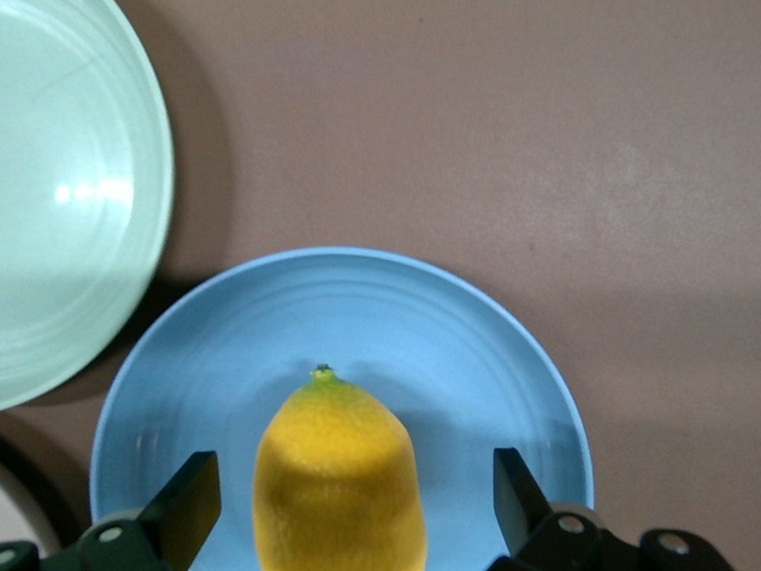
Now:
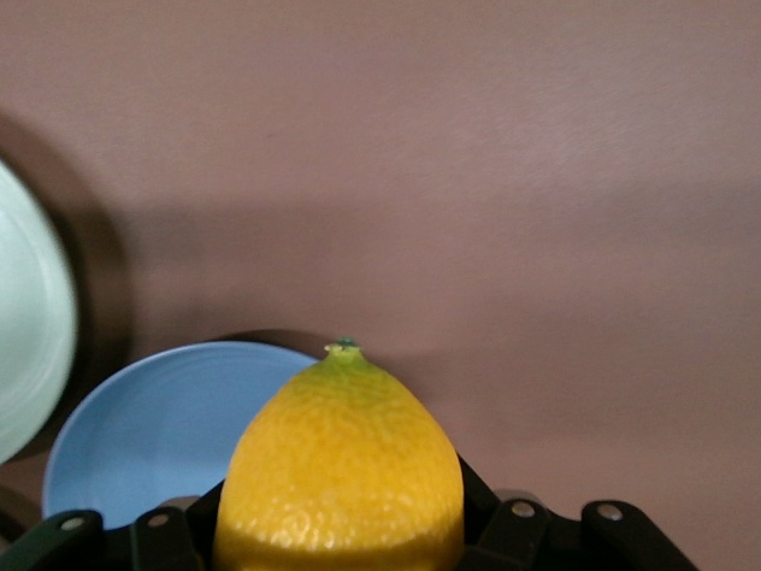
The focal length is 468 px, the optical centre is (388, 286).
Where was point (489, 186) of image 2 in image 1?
[691, 89]
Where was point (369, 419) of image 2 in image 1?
moved
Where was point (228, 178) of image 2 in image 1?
[373, 63]
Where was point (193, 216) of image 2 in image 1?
[326, 105]
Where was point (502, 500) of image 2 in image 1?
on the gripper
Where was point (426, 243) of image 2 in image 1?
[607, 157]
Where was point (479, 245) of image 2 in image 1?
[674, 163]
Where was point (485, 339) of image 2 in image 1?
[675, 287]
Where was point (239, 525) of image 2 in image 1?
on the gripper
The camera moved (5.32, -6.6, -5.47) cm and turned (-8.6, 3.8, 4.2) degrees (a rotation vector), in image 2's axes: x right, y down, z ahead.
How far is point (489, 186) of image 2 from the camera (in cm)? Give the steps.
In image 1: (691, 89)
Lens distortion: small
Without the rotation = (691, 89) rotated by (8.6, -3.8, -4.2) degrees = (653, -12)
Disparity in y = -12 - 186 = -198 px
Pixels from centre = -12 - 286 = -298 px
Depth = (focal length · move down - pixels from centre · move ahead) / disparity = (468 · (-6.6) - (-298) · (-5.47)) / (-198) = (-3088.8 - 1630.06) / (-198) = -4718.86 / (-198) = 23.8 cm
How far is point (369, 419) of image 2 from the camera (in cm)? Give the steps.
In image 1: it moved, so can't triangulate
Depth ≈ 10.1 cm
